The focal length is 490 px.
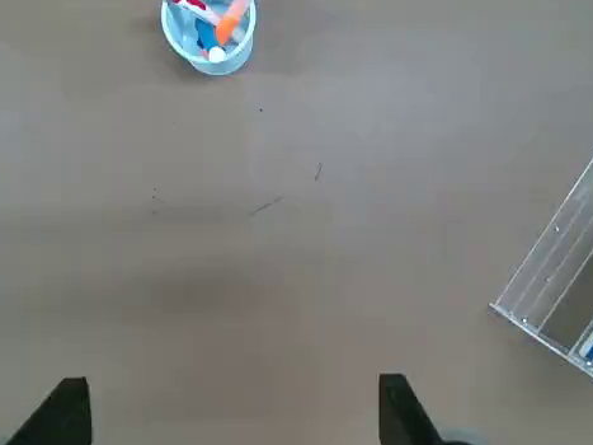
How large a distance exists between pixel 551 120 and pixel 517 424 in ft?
1.220

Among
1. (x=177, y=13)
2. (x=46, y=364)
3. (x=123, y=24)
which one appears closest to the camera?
(x=177, y=13)

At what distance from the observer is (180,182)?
1.879 feet

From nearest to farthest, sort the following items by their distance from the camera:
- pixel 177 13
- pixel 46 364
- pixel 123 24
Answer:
pixel 177 13
pixel 123 24
pixel 46 364

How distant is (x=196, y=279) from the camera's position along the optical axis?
0.590m

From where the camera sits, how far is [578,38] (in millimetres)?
568

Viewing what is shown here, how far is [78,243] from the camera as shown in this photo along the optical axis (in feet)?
1.895

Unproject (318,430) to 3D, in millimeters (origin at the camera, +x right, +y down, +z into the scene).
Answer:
(26, 259, 624)

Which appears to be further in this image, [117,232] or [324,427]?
[324,427]

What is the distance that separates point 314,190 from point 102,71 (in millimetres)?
283

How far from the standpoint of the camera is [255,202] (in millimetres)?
580

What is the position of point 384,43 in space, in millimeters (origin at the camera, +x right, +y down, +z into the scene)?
(99, -204, 560)

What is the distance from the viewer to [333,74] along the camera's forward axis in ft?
1.846

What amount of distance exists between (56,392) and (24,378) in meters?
0.561

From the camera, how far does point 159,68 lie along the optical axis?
1.815 ft

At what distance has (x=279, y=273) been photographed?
0.593 metres

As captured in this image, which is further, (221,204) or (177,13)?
(221,204)

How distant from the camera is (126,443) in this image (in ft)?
2.022

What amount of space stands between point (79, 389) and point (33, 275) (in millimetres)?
505

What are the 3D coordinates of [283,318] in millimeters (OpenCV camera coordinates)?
(-16, 116, 601)

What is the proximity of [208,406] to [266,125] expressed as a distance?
35.3 centimetres

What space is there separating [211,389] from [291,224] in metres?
0.229

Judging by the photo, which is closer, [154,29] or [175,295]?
[154,29]
